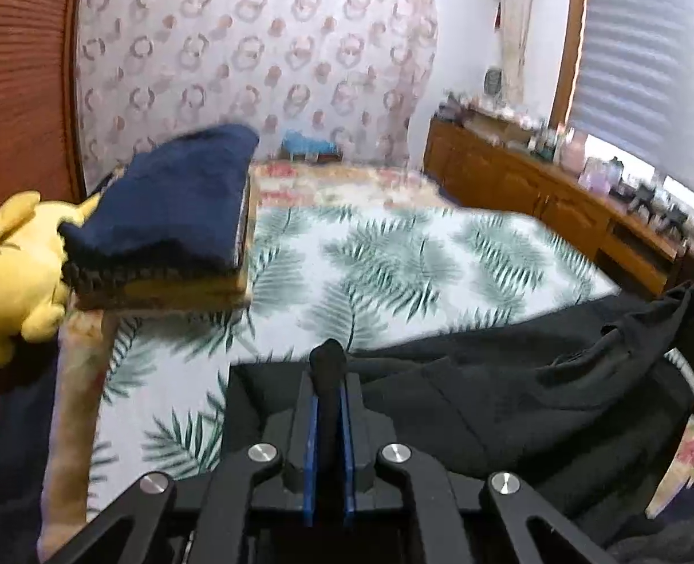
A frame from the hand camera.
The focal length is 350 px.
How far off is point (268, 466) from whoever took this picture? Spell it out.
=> three inches
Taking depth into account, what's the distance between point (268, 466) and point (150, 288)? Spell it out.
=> nine inches
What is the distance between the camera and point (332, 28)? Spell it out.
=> sixty-seven inches
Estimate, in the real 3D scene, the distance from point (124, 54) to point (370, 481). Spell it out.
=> eighty-seven inches
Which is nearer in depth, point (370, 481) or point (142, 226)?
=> point (370, 481)
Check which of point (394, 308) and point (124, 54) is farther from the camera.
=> point (124, 54)
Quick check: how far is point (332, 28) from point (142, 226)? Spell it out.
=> eighty-two inches
